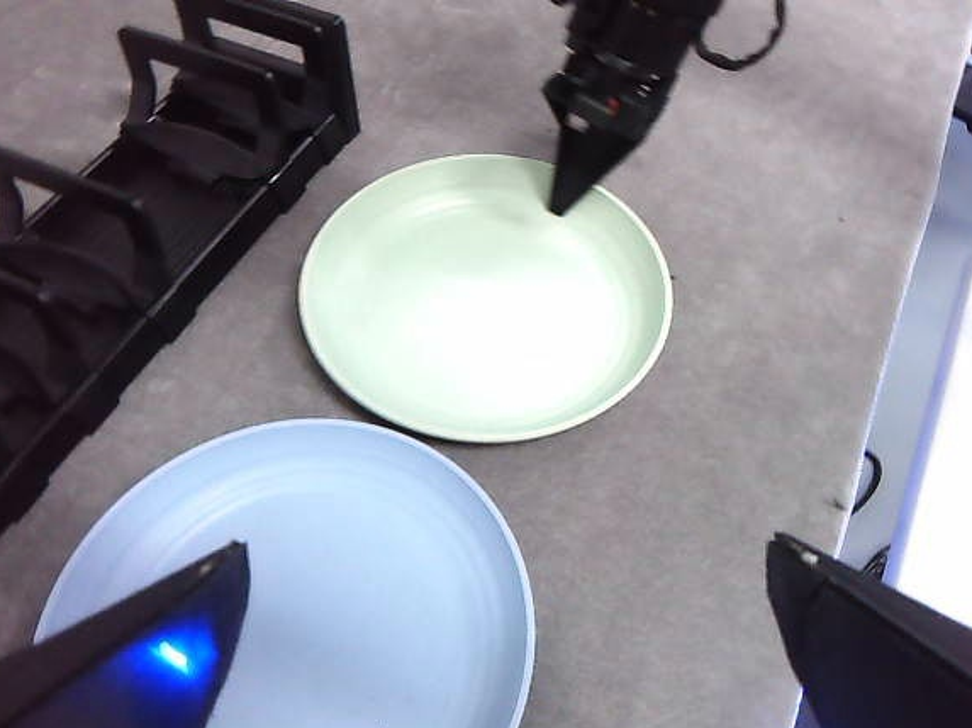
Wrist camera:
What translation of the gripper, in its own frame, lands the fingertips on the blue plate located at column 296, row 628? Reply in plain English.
I'd say 9.3 cm to the left, 13.5 cm down and 16.6 cm forward.
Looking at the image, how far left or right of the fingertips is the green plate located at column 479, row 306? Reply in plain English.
1.8 cm to the left to line up with the green plate located at column 479, row 306.
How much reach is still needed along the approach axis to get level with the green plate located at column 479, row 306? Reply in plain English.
31.5 cm.
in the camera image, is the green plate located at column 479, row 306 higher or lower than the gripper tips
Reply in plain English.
In the camera image, the green plate located at column 479, row 306 appears higher than the gripper tips.
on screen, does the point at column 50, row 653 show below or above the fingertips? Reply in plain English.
In the frame, the point at column 50, row 653 is below the fingertips.
